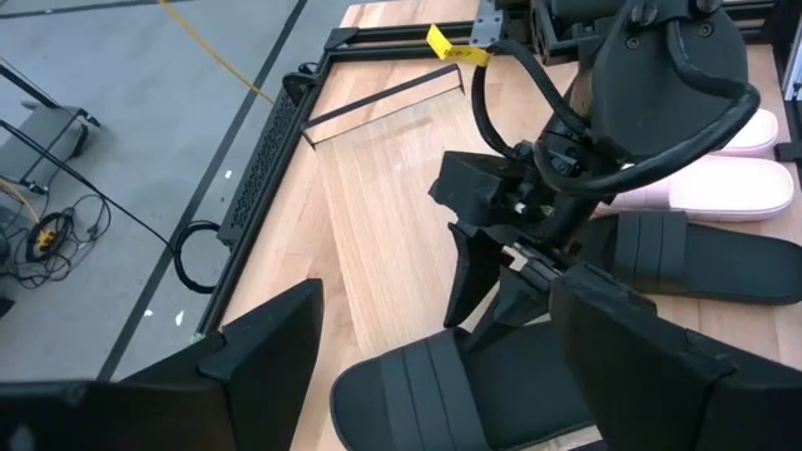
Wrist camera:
Q: With 70 cm more along my pointing direction, would I still be short of the black slide @ (669, 256)?
Options: No | Yes
A: No
Q: Which vertical adjustment, up or down in the camera picture, aims the jaws straight at the strap @ (432, 414)?
Options: up | down
A: down
Q: how much left or right till im lined up with the black slide @ (669, 256)
Options: 27.0 cm to the right | 27.0 cm to the left
A: 27.0 cm to the right
